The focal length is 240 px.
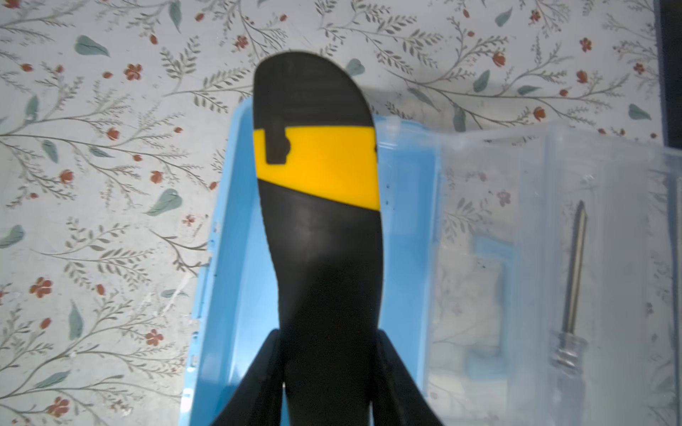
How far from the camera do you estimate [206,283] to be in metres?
0.156

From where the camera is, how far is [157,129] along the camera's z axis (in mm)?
231

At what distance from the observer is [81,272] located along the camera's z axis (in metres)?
0.214

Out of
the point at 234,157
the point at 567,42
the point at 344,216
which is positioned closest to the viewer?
the point at 344,216

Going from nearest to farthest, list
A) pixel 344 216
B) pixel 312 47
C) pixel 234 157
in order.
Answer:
pixel 344 216 < pixel 234 157 < pixel 312 47

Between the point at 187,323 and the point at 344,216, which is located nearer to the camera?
the point at 344,216

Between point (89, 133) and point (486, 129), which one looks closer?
point (89, 133)

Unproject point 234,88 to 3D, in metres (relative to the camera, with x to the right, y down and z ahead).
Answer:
(-0.095, -0.113, 0.242)

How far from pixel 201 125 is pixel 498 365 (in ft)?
1.227

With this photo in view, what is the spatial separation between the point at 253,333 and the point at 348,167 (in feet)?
0.687

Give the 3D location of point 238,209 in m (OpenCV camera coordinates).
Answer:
(-0.071, 0.001, 0.190)

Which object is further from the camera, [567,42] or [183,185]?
[567,42]

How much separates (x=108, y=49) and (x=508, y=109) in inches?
16.66

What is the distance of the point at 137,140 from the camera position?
0.228 m

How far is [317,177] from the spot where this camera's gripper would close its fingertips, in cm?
6.5

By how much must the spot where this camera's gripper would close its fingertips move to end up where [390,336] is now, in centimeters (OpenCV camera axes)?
(5.8, 6.1, 12.6)

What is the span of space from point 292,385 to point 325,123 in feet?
0.258

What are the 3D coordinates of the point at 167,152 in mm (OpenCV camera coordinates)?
(-155, -49, 230)

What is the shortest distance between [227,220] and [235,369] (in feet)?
0.458

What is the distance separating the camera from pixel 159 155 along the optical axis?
0.752 feet

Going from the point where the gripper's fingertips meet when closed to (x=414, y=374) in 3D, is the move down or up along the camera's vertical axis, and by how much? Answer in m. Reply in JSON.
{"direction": "down", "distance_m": 0.063}

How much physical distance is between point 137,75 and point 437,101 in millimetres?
309

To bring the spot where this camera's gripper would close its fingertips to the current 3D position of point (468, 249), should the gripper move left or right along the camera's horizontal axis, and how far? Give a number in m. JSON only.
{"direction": "right", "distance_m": 0.148}

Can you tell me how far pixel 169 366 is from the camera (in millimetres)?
214

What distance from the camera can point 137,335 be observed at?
21.4 centimetres

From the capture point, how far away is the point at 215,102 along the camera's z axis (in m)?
0.239

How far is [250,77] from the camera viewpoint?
24.5 cm
